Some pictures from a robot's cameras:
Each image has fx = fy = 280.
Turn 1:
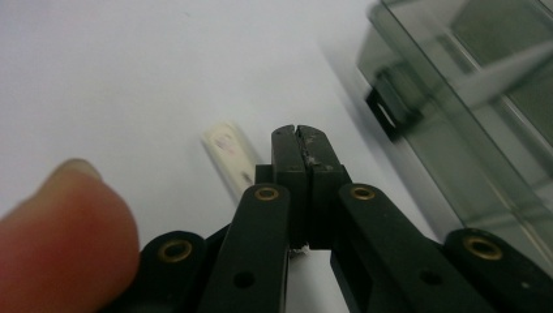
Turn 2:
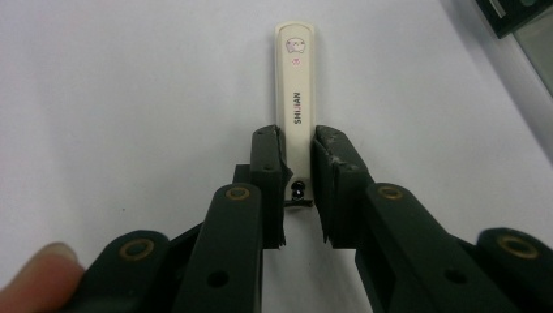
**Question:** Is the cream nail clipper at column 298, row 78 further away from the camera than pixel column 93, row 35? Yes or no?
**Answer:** No

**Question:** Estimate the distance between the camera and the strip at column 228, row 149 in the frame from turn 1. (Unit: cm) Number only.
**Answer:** 13.4

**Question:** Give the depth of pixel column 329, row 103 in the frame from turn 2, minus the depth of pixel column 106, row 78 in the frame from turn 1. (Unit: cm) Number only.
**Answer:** -3.6

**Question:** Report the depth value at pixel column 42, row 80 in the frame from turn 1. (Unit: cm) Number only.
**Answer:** 14.9

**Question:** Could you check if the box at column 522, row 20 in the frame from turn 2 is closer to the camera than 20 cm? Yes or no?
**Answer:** Yes

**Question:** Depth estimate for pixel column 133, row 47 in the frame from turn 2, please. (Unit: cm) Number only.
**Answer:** 11.8

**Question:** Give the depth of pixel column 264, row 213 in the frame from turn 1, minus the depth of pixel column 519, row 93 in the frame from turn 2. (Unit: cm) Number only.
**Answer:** -4.5

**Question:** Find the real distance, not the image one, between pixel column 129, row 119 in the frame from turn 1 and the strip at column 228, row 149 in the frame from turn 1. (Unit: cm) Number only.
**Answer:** 5.3

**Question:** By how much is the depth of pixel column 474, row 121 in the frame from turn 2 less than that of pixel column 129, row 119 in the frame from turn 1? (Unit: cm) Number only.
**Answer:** 3.0

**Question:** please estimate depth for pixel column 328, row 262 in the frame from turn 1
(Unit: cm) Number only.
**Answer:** 11.6

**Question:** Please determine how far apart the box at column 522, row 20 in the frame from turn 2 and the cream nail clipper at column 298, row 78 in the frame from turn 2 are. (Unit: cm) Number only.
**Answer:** 8.4

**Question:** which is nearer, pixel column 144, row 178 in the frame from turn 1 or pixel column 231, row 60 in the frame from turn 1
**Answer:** pixel column 144, row 178 in the frame from turn 1

